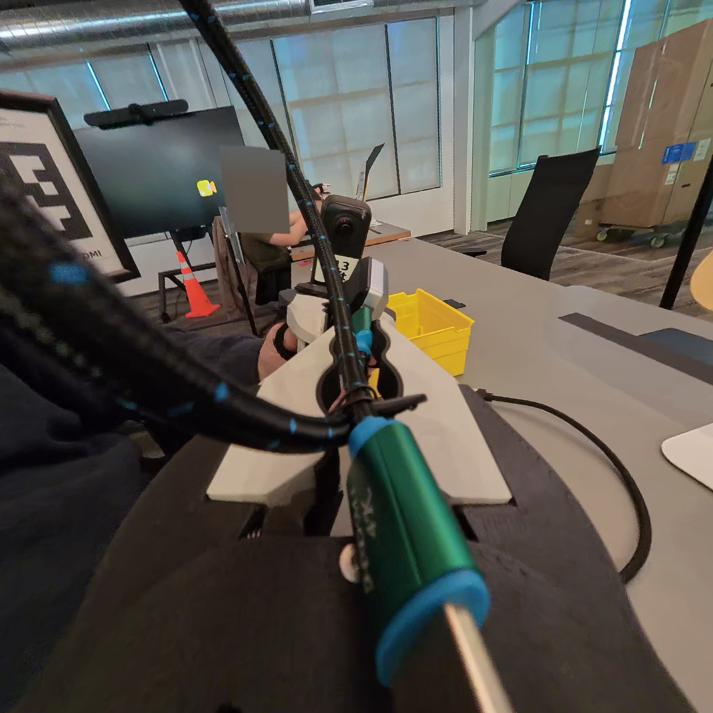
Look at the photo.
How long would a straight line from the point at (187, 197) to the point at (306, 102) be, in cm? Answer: It's about 240.4 cm.
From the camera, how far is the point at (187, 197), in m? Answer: Its depth is about 3.174 m.
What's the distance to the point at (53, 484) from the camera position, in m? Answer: Depth: 0.227 m.
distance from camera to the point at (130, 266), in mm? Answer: The depth is 640 mm.
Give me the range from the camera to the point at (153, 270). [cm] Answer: The depth is 414.3 cm.
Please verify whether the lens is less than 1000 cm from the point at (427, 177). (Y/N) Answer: Y
